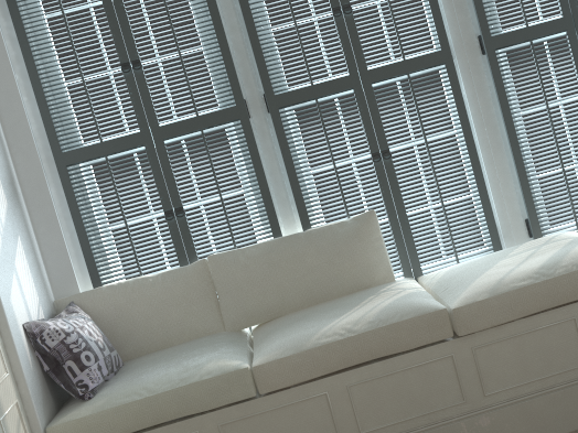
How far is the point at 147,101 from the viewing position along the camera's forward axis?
4329 millimetres

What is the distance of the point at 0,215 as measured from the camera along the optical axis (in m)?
3.91

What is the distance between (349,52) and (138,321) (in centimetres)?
150

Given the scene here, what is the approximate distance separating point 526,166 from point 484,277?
78 cm

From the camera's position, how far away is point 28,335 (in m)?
3.83

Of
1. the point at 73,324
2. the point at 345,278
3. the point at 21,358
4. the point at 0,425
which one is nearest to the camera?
the point at 0,425

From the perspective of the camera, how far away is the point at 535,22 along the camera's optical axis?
4366 millimetres

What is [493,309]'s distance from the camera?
3.69 meters

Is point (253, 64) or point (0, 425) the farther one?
point (253, 64)

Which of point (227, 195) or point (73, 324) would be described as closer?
point (73, 324)

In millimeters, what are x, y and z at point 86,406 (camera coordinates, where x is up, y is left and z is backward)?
(-709, 754, -3749)

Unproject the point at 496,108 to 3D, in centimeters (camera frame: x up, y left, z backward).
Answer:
(50, -96, -446)

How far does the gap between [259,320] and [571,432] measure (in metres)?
1.39

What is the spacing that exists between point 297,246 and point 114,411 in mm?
1100

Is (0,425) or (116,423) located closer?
(0,425)

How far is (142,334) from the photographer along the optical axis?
14.0 feet

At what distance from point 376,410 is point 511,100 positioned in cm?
158

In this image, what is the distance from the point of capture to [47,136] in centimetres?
432

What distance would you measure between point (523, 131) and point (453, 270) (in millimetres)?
751

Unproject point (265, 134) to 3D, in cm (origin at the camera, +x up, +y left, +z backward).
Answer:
(37, 11, -442)

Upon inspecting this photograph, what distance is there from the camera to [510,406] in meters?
3.76

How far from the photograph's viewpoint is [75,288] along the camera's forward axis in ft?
14.5

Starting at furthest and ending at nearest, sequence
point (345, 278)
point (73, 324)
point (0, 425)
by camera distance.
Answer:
1. point (345, 278)
2. point (73, 324)
3. point (0, 425)
